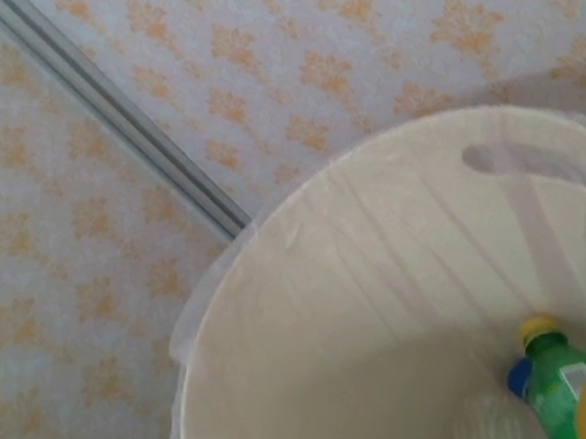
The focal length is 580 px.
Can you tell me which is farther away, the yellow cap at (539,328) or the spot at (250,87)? The spot at (250,87).
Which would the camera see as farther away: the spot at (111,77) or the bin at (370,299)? The spot at (111,77).
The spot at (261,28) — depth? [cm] 51.4 cm.
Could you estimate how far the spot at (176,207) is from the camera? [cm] 76.7 cm.
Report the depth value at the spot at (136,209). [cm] 72.5 cm.
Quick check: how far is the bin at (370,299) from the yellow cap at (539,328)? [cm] 13.8 cm.
